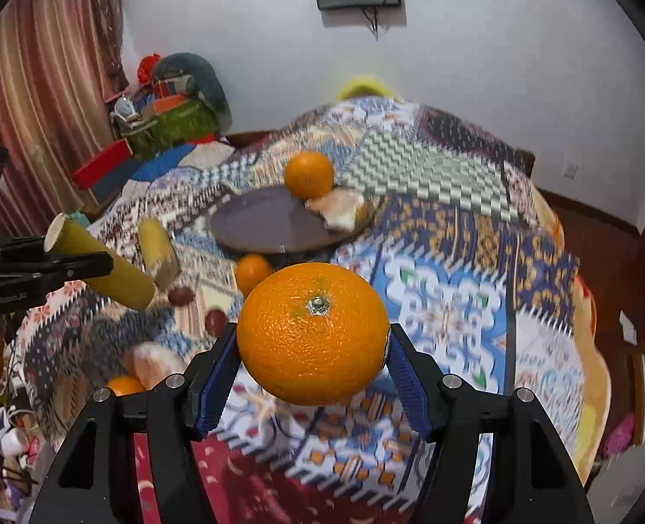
- greater camera distance (the peeled pomelo segment @ x=155, y=364, the white wall @ x=470, y=63): white wall
- the point at x=357, y=76 depth (from camera) (cm): 112
- direct distance the white wall @ x=470, y=63–the peeled pomelo segment @ x=155, y=364 (cm): 149
- point-to-point distance the point at x=496, y=99–the point at x=443, y=385 (cm): 147
- the point at x=496, y=99 z-depth (cm): 93
